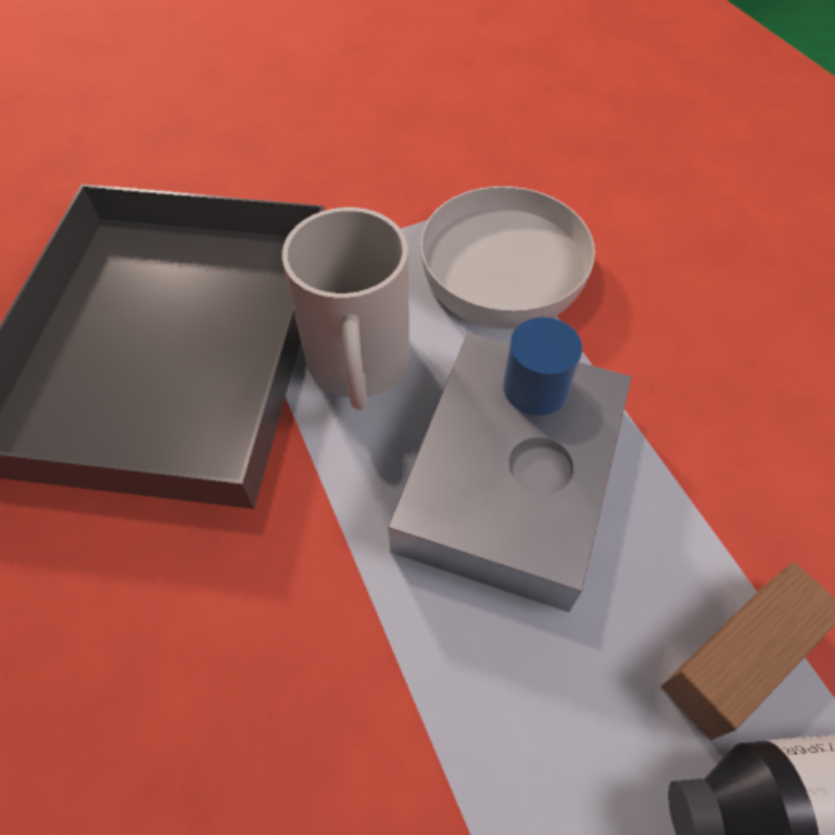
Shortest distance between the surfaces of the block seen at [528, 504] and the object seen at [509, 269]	34 mm
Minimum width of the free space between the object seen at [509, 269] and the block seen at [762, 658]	221 mm
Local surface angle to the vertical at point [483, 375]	90 deg
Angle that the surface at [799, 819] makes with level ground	10 deg
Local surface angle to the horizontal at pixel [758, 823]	36 deg
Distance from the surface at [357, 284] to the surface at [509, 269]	124 mm
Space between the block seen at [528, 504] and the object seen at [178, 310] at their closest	90 mm
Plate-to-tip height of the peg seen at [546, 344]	43 mm
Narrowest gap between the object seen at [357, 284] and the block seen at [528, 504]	37 mm
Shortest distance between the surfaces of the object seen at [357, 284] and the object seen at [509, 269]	36 mm
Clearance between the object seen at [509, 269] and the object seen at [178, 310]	77 mm
